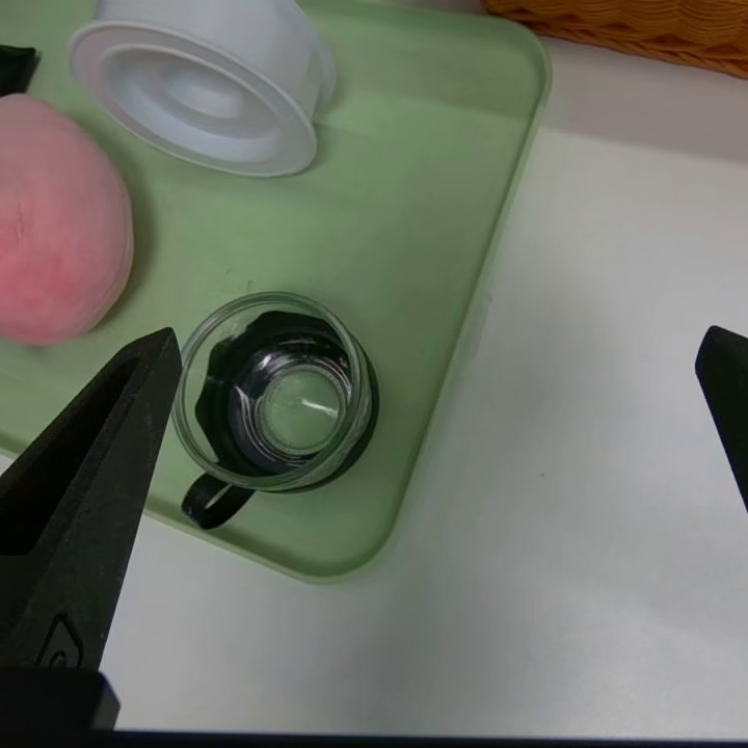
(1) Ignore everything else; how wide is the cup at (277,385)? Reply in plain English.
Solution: To fit around the cup at (277,385), the fingers should spread 0.079 m.
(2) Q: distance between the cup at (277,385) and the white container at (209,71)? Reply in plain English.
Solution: From the cup at (277,385) to the white container at (209,71) it is 0.133 m.
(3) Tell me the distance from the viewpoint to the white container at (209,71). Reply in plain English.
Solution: The image puts the white container at (209,71) at a depth of 0.268 m.
